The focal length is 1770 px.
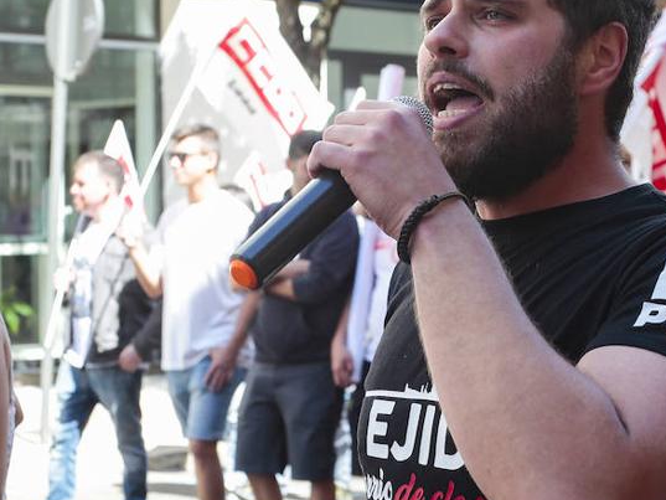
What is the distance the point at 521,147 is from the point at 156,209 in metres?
14.6

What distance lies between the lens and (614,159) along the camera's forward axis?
2172mm

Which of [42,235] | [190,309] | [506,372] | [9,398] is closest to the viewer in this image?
[506,372]

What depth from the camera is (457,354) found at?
1.79 m

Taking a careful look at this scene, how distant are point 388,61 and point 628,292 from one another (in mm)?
16728

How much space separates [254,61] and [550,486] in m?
9.12

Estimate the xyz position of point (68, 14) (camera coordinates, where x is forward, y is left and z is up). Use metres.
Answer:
(11.25, 1.66, 1.48)

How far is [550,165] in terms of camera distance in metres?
2.06

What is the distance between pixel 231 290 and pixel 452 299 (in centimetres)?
667

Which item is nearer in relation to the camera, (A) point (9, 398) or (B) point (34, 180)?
(A) point (9, 398)

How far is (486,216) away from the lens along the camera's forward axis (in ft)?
7.21

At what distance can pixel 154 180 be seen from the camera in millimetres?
16443

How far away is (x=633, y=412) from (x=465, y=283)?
214mm

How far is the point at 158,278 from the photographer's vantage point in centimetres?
869

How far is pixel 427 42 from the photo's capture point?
6.83 feet

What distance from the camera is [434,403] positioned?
6.80ft

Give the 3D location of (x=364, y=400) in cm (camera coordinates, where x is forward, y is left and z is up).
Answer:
(227, -4, -19)

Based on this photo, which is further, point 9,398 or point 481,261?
point 9,398

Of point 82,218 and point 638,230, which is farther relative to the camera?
point 82,218

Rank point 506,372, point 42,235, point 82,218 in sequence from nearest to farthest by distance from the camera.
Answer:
point 506,372 → point 82,218 → point 42,235

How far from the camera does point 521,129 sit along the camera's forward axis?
2029 mm

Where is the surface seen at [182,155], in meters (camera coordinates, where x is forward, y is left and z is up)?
(8.59, 0.72, 0.45)

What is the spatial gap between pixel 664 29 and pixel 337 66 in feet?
33.5
